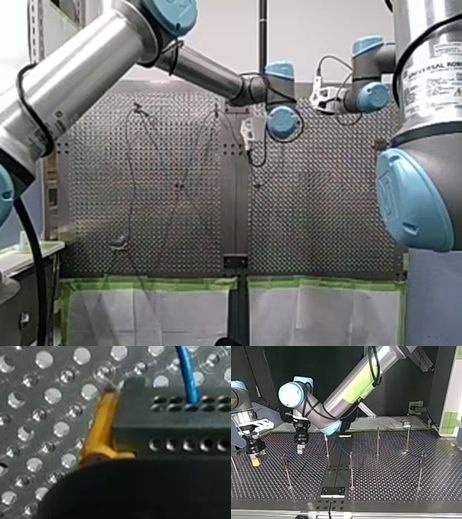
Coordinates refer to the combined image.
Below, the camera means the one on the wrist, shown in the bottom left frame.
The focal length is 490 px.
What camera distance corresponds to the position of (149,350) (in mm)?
274

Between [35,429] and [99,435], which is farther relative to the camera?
[35,429]

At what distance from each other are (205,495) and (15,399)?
8.83 inches

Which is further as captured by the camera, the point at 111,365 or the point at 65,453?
the point at 65,453

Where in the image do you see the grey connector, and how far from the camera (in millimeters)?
(205, 412), 125 millimeters

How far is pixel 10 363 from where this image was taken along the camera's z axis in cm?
28.5

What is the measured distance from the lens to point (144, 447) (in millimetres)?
127

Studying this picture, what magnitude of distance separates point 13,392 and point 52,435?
31 mm

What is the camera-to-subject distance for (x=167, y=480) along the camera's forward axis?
8.5 cm

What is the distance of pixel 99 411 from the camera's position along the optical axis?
14.0 cm

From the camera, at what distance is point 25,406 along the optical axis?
291 mm

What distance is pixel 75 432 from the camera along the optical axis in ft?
0.969

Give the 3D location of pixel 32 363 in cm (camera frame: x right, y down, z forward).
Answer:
(-4.4, -3.7, 28.1)

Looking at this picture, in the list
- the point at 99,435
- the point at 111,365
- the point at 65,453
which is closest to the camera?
the point at 99,435

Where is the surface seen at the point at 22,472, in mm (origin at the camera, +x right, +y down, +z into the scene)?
(-55, 24, 307)

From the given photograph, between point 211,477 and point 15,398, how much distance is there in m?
0.221

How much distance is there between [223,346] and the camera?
271mm

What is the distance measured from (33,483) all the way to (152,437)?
0.645ft
